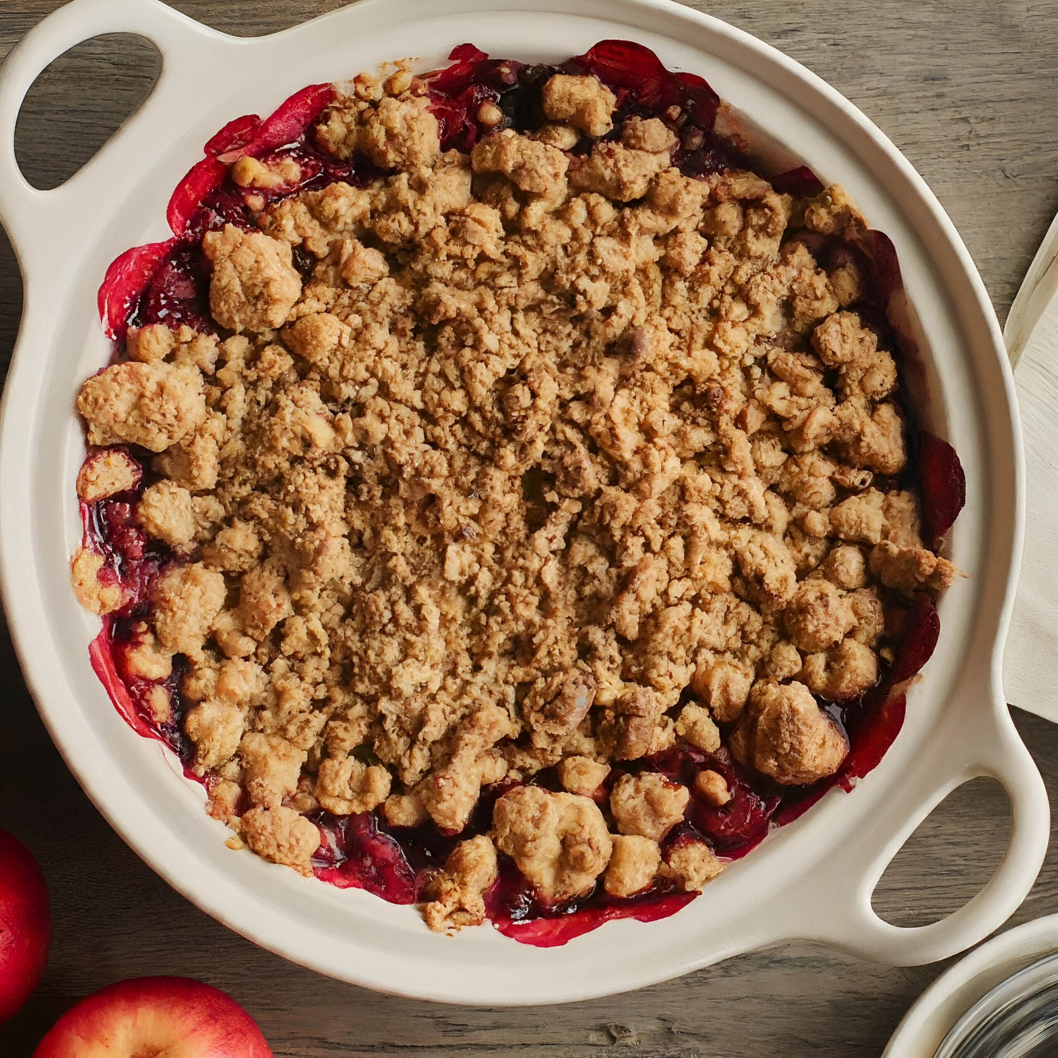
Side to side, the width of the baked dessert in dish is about 26 cm.
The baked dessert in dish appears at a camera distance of 43 cm.
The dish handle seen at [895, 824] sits 44 cm from the camera.
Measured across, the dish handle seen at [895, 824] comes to 8 cm.
